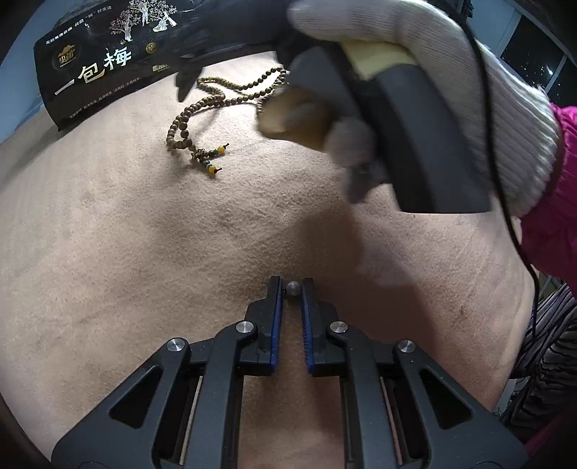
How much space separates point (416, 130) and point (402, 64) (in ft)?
0.097

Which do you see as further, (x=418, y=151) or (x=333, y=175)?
(x=333, y=175)

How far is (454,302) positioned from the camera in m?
0.141

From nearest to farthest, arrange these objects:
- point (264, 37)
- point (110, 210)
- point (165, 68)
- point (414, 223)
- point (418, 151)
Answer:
point (418, 151)
point (264, 37)
point (110, 210)
point (414, 223)
point (165, 68)

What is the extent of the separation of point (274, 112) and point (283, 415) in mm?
166

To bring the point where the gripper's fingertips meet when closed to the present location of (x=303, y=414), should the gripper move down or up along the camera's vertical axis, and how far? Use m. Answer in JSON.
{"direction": "down", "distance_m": 0.070}

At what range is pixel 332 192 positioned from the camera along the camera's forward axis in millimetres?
167

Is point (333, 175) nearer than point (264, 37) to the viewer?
No

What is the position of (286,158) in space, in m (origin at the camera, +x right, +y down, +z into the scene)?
(-0.002, -0.056, 0.176)

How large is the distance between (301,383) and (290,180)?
5.45 inches

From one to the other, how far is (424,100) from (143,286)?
16.8 centimetres

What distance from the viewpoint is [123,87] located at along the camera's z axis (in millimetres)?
188

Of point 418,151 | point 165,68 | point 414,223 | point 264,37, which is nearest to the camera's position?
point 418,151

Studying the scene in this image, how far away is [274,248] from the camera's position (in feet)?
0.452

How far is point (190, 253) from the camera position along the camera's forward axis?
0.413ft

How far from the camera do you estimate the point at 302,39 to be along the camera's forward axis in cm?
8.8

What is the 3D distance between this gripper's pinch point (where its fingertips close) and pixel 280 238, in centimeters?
3.1

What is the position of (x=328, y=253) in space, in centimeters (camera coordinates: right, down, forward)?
(2.6, 1.7, 14.3)

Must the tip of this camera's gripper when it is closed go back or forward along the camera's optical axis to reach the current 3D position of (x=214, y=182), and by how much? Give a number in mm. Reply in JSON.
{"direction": "forward", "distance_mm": 23}

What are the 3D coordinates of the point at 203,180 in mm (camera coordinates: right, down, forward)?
(-63, -35, 152)

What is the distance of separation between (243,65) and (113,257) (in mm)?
311

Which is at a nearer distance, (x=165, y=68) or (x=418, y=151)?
(x=418, y=151)

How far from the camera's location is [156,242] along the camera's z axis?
0.124m

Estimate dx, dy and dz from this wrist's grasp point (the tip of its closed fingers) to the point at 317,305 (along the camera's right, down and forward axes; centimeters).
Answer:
(1.3, 0.1, -3.4)

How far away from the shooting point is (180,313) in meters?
0.108

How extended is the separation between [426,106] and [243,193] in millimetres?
125

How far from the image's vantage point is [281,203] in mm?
154
